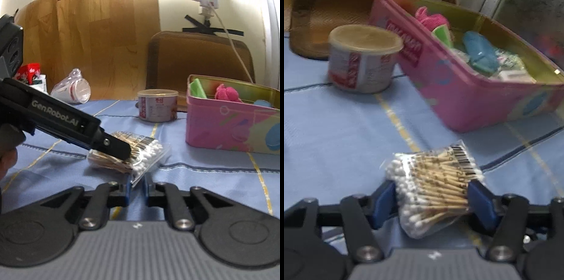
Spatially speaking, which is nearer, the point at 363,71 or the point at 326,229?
the point at 326,229

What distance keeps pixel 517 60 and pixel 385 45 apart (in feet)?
1.04

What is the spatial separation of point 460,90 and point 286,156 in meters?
0.17

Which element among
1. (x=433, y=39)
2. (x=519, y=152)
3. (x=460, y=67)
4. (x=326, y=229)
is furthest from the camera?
(x=519, y=152)

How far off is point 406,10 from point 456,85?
27.9cm

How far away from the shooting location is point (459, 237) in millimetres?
157

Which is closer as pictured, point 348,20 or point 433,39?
point 433,39

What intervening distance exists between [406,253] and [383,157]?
130 millimetres

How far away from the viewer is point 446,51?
21.5 cm

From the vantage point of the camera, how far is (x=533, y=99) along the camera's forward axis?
0.903 feet

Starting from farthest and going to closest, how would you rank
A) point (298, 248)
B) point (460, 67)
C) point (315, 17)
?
point (315, 17)
point (460, 67)
point (298, 248)

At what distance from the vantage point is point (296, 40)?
27.5 centimetres

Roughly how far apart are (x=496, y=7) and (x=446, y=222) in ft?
2.01

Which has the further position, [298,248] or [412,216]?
[412,216]

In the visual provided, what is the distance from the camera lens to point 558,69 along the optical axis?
374 millimetres

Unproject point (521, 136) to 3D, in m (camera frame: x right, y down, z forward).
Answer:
(0.127, -0.004, 0.276)

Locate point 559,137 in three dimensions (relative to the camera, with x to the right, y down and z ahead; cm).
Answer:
(21.8, -0.3, 31.8)

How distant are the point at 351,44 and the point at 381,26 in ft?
0.49

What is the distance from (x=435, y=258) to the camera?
0.191 feet

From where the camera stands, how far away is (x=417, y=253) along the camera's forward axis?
0.200ft

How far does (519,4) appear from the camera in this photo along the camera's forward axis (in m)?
0.48

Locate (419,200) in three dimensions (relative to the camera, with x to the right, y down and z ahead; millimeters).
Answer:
(-3, 36, 131)

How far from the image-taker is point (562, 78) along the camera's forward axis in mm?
367
